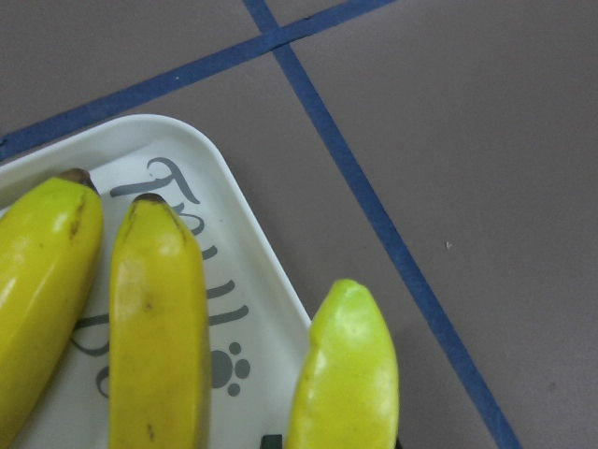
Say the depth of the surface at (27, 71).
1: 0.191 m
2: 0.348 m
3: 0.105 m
1
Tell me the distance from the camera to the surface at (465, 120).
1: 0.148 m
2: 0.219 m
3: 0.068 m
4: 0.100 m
2
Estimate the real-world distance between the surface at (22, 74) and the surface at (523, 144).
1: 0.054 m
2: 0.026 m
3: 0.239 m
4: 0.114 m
3
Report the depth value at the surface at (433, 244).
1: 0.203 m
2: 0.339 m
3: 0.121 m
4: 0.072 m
1
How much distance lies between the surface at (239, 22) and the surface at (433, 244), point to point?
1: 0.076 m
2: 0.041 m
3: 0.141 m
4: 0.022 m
3
